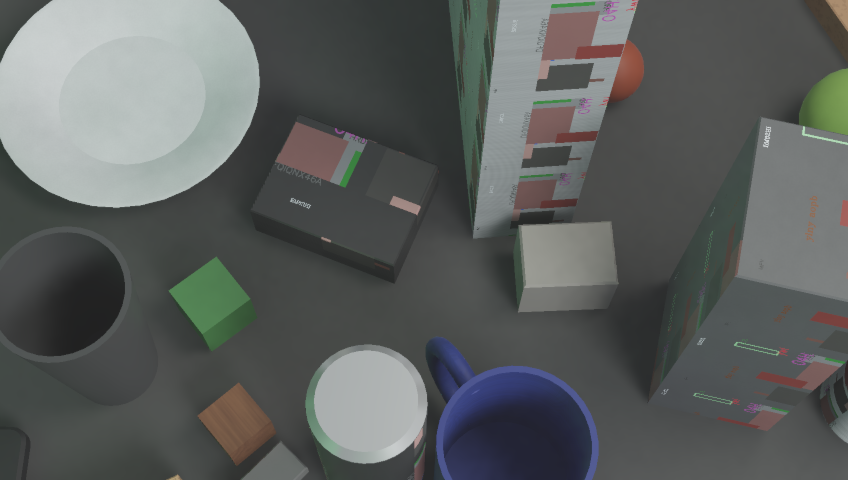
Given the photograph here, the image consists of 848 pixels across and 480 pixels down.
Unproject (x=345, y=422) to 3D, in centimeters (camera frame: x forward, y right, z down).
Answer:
(52.0, -3.4, 7.8)

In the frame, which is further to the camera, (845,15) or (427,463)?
(845,15)

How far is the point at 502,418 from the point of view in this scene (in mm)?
646

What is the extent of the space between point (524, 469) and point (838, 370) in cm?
17.2

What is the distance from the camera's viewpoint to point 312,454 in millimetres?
649

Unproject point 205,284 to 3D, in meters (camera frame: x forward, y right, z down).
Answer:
(0.653, -0.118, 0.024)

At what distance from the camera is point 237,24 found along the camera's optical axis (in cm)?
72.9

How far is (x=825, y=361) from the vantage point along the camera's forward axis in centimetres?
54.1

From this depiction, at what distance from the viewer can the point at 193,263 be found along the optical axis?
2.266ft

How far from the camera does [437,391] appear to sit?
0.663 meters

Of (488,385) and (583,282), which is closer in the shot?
(488,385)

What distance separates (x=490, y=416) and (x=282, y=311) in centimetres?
13.3

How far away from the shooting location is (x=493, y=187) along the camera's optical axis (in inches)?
24.96

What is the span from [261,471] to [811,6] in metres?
0.438

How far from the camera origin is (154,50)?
2.426ft

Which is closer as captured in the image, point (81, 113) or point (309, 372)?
point (309, 372)

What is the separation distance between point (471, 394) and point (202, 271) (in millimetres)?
172

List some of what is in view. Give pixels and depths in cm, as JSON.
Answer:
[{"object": "cube", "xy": [237, 424], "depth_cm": 62.8}, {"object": "block", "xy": [213, 303], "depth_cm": 64.8}]
